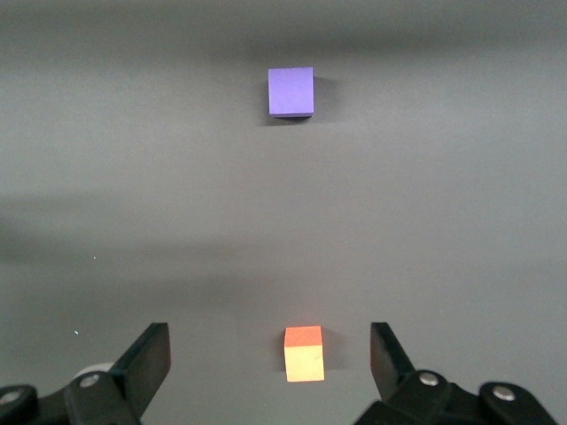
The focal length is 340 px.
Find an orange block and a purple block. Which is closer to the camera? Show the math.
Orange block: at (304, 341), depth ≈ 55.1 cm
Purple block: at (290, 84), depth ≈ 46.8 cm
Comparison: 46.8 < 55.1
Answer: purple block
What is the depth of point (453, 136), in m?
0.53
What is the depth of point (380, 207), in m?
0.55
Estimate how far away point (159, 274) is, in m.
0.59
